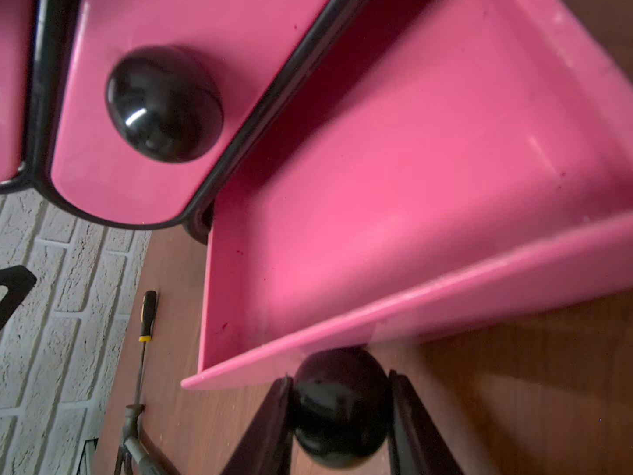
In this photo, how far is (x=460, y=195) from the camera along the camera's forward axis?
3.31 inches

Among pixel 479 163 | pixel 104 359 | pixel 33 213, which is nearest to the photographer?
pixel 479 163

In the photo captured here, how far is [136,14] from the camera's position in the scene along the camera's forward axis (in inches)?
3.45

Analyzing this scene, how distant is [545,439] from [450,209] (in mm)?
62

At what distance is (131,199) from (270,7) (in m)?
0.096

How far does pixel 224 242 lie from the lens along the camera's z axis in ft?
0.514

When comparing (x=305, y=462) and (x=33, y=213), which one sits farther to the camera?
(x=33, y=213)

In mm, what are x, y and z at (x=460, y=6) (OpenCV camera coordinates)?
(49, -73, 93)

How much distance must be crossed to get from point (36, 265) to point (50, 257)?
0.021 metres

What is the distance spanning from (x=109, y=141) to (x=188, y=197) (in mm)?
33

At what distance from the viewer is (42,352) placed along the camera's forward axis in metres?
0.569

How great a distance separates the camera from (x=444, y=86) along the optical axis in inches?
3.68

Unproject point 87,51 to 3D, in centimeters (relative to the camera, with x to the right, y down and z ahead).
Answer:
(-6.8, -5.2, 9.4)

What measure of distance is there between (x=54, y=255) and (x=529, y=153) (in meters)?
0.724

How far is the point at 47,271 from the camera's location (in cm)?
57.0

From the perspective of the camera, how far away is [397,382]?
0.090 metres

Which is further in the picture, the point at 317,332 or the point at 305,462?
the point at 305,462

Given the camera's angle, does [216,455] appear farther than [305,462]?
Yes

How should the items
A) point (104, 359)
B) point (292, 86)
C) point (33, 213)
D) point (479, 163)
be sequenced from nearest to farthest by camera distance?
point (479, 163)
point (292, 86)
point (33, 213)
point (104, 359)

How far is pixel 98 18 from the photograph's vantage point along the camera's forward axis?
0.290ft

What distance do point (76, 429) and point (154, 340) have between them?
0.389 meters

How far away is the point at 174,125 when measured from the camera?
8.9 cm

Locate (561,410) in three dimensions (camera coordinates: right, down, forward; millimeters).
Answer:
(64, 42, 72)
